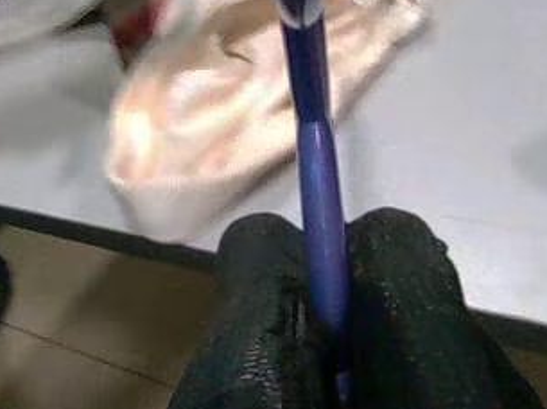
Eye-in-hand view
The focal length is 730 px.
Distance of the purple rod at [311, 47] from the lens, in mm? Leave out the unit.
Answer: 88
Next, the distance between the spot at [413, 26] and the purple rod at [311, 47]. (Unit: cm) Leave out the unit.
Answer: 31.2
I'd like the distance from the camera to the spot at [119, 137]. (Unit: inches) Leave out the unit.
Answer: 13.5
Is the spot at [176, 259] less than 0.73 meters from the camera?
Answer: Yep
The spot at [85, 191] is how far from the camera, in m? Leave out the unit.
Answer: 0.367
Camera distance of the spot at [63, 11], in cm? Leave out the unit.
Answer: 51.7
